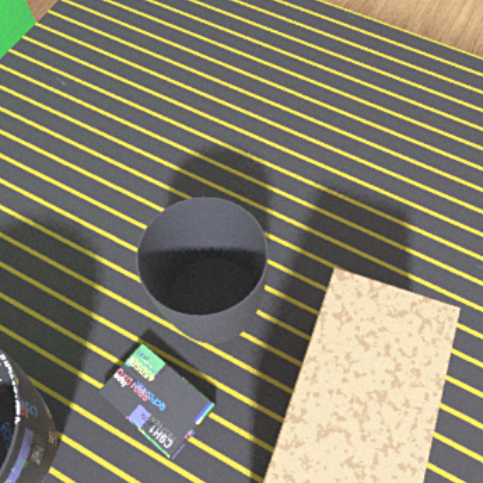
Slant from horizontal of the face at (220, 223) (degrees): 86 deg
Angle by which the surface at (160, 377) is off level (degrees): 0 deg
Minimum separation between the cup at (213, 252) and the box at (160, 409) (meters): 0.020 meters
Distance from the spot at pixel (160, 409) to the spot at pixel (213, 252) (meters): 0.110 meters
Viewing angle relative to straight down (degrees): 27 deg
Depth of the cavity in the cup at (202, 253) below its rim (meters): 0.072 meters
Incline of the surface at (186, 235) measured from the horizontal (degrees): 85 deg
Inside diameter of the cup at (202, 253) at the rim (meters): 0.072 meters
